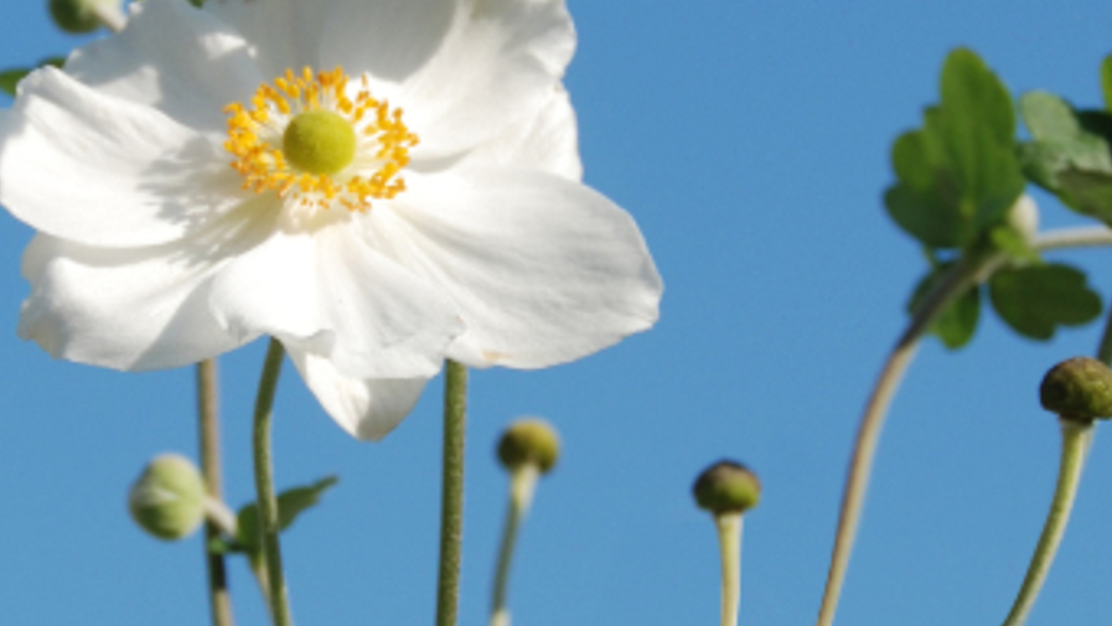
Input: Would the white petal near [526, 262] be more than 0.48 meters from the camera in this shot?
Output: no
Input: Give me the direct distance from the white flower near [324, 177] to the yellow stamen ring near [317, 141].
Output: Around 0.004 meters.
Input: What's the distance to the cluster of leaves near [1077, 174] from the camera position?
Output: Somewhere near 0.411 meters.
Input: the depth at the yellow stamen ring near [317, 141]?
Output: The camera is 0.380 meters from the yellow stamen ring near [317, 141].
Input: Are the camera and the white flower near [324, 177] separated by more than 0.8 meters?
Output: no
